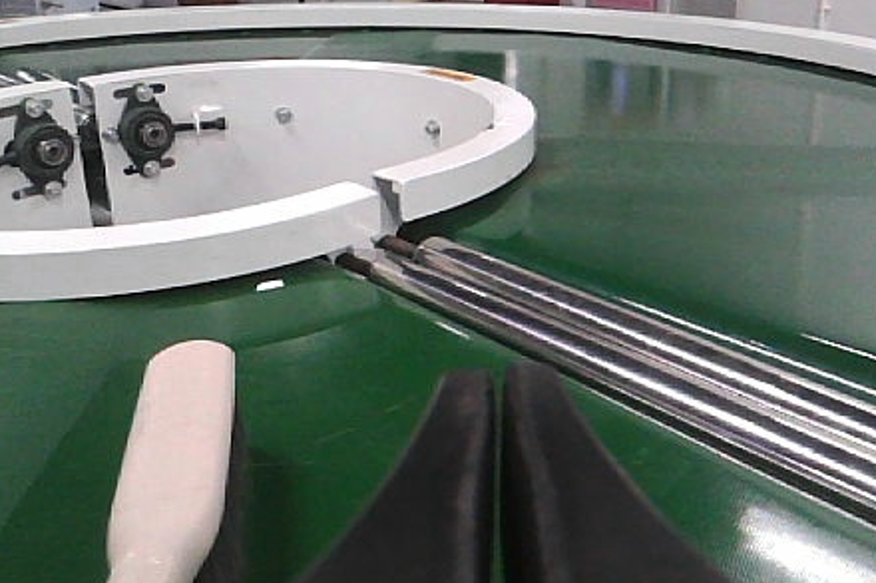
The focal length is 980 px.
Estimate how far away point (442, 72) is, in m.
1.093
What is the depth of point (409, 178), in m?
0.721
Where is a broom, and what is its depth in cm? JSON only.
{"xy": [170, 484], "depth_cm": 34.0}
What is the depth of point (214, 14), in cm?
167.4
